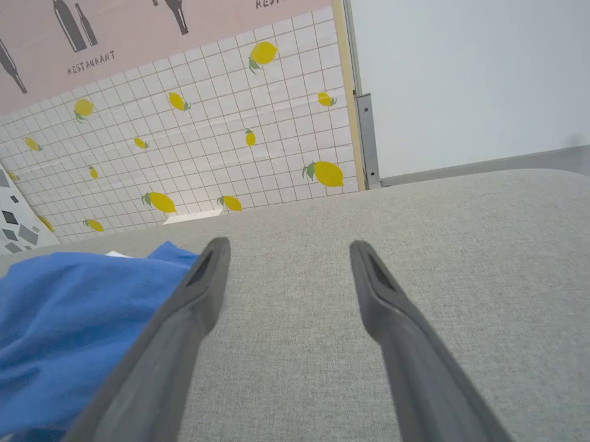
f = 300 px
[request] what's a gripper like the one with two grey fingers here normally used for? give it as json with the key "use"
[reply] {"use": "grasping and picking up objects"}
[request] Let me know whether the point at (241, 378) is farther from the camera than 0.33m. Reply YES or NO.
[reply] NO
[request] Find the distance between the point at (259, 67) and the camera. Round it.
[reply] Somewhere near 0.78m.
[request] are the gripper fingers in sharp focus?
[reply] no, they're a bit blurry
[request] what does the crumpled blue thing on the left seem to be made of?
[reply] it looks like it's made of soft fabric.
